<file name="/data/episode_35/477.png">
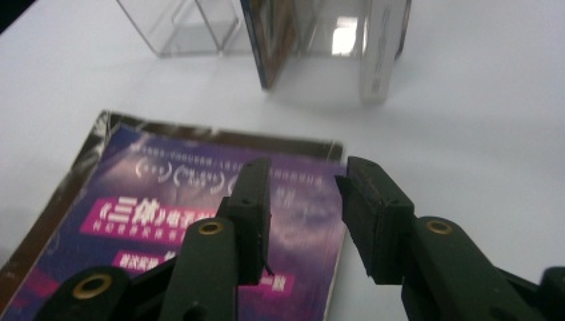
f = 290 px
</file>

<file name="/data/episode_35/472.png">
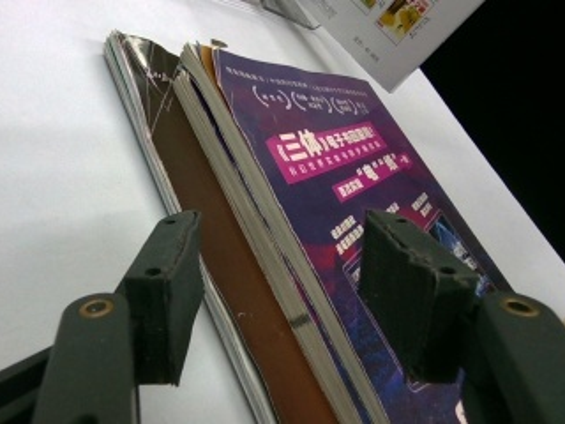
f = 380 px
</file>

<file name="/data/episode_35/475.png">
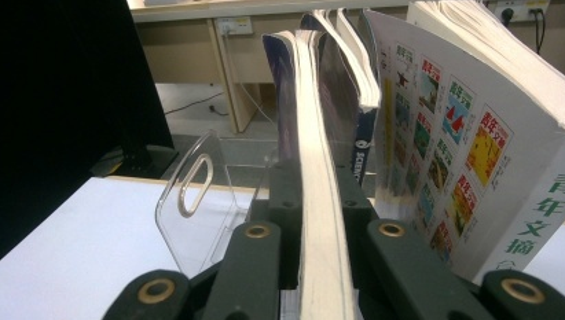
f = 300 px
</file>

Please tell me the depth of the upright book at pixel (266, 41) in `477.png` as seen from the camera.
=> I'd estimate 20.2 cm.
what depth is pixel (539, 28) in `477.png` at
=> I'd estimate 20.8 cm.
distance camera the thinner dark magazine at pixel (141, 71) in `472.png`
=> The camera is 17.1 cm from the thinner dark magazine at pixel (141, 71) in `472.png`.
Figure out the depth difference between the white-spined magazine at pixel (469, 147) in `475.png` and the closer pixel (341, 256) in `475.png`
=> Around 8.3 cm deeper.
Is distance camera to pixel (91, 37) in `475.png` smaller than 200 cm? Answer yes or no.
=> Yes
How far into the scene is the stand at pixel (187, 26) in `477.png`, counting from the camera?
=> It's roughly 31.3 cm from the lens.
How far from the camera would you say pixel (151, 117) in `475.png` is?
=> 151.2 cm.
